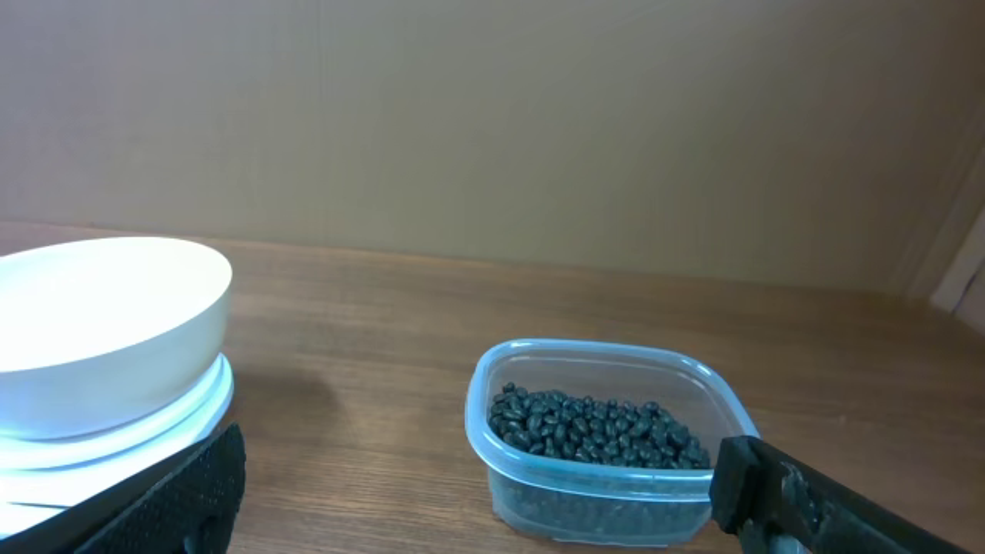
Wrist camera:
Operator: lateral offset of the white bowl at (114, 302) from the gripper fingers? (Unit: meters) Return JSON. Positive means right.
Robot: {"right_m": -0.277}
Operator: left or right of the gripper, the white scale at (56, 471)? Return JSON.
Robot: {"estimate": "left"}
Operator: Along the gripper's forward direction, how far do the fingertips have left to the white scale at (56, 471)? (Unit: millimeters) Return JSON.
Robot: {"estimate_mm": 130}
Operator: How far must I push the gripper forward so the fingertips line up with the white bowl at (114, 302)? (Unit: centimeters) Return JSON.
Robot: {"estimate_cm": 25.0}
